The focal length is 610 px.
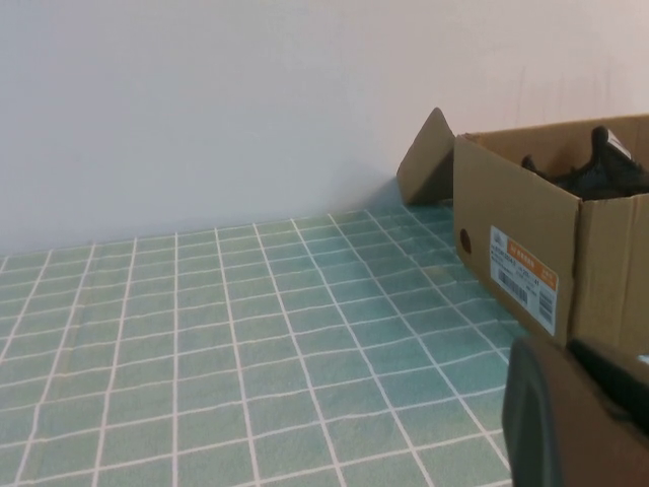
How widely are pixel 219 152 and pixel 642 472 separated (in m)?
0.687

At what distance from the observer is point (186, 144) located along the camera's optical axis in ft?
2.331

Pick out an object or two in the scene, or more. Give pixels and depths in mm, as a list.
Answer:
- shoe (597, 174): 567 mm
- pale wall (203, 100): 694 mm

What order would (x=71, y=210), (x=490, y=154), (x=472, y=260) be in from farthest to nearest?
(x=71, y=210)
(x=472, y=260)
(x=490, y=154)

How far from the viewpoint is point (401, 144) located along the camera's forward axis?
768 millimetres

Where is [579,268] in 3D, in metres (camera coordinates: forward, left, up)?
(0.402, -0.168, -0.010)

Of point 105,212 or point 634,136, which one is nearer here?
point 634,136

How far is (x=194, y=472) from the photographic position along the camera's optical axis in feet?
1.211

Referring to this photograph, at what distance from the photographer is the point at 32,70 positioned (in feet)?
2.118

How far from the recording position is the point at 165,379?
0.462 metres

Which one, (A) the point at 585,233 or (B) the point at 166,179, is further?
(B) the point at 166,179

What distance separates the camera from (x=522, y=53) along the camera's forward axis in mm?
754

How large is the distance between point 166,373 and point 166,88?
350 mm

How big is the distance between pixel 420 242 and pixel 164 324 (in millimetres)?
286

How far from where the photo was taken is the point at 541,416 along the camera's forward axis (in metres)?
0.083

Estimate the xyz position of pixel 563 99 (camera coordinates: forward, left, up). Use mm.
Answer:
(789, -310, 195)

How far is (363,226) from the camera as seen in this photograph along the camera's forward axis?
73.3 cm

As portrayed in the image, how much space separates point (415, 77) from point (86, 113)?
14.90 inches
